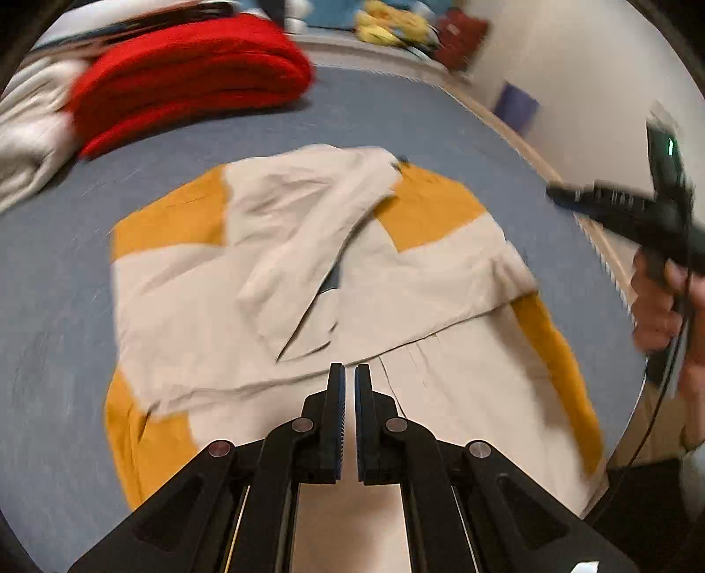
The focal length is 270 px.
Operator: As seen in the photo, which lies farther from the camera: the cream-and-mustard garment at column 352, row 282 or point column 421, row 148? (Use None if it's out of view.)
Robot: point column 421, row 148
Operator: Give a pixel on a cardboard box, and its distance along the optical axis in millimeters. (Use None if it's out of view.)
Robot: None
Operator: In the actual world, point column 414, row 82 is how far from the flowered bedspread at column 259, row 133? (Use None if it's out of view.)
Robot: None
